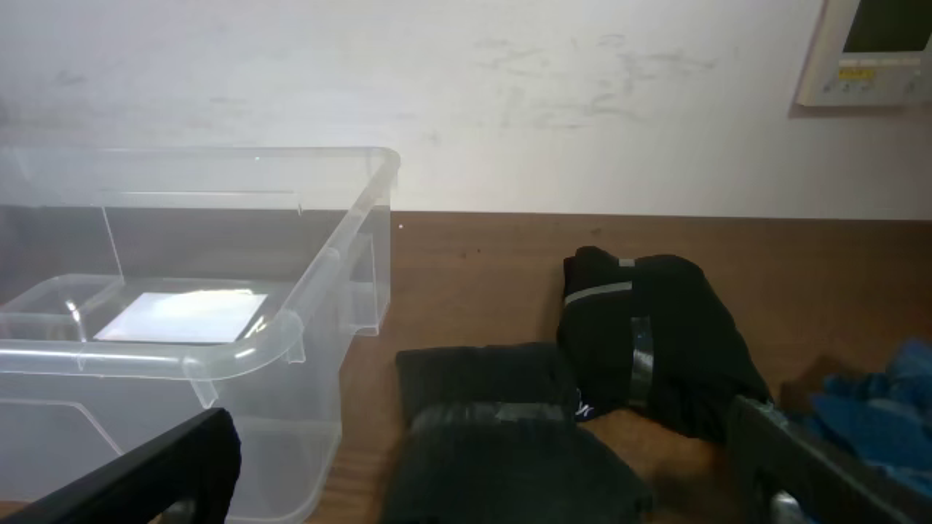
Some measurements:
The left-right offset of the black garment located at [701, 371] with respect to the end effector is 14.8 cm to the right.
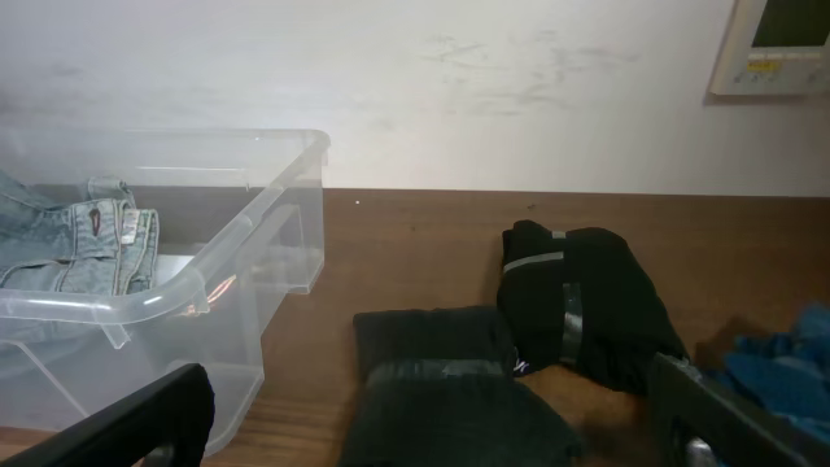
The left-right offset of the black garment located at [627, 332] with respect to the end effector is 14.9 cm to the right.
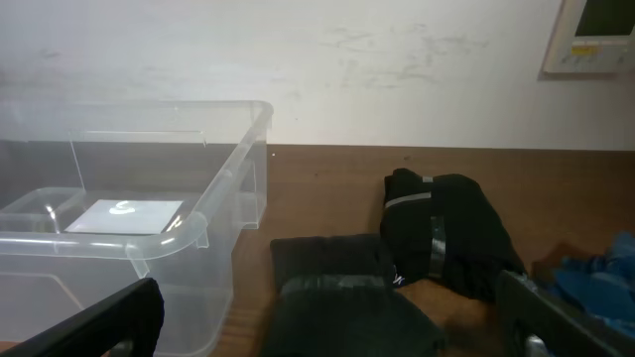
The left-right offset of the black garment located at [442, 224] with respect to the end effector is 12.4 cm to the right.
